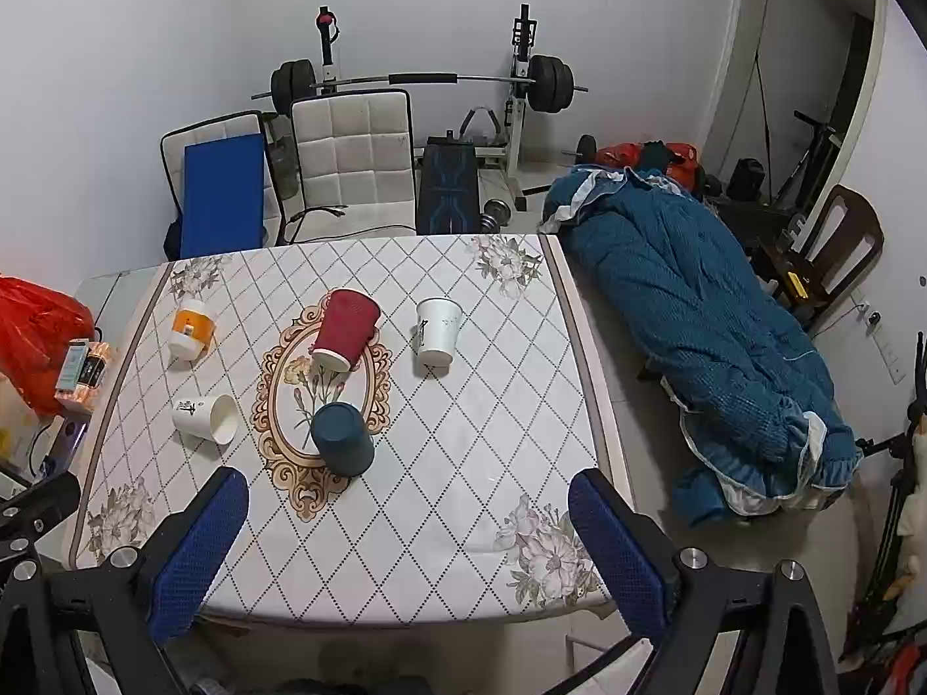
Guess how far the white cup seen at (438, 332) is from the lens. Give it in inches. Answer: 22.9 inches
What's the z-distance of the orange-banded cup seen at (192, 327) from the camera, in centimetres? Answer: 60.7 centimetres
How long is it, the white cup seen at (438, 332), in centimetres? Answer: 10.1 centimetres
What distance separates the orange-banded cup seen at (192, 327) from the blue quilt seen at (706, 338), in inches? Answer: 51.6 inches
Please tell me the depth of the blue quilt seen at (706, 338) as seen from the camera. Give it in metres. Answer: 0.975 metres
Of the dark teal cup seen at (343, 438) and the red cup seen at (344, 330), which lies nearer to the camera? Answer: The dark teal cup
